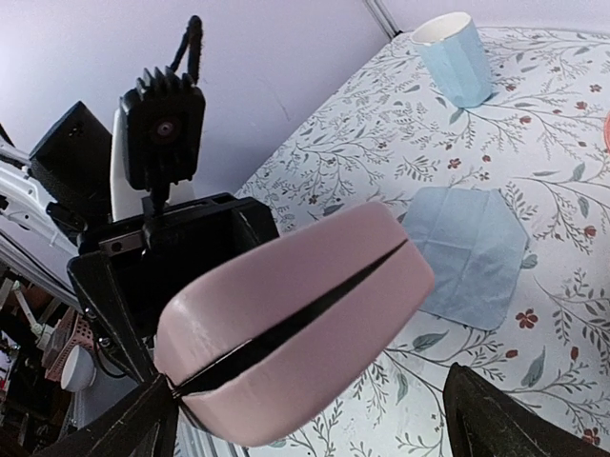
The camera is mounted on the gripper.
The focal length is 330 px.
Question: From the camera, how far is the spot at (558, 44), in inches?
Answer: About 12.7 inches

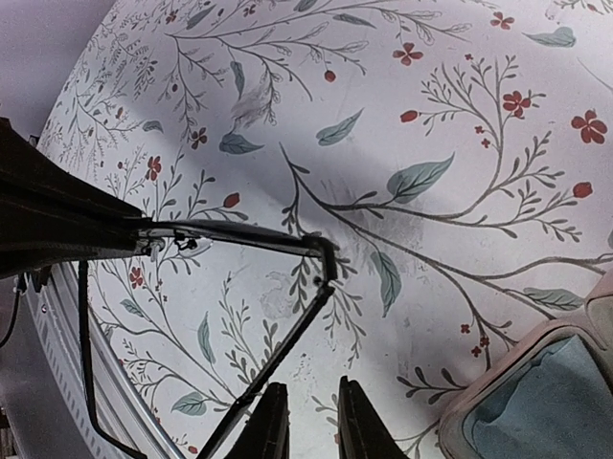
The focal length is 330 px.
Question: From the camera, how far is the spot at (69, 95), in inches?
Answer: About 13.5 inches

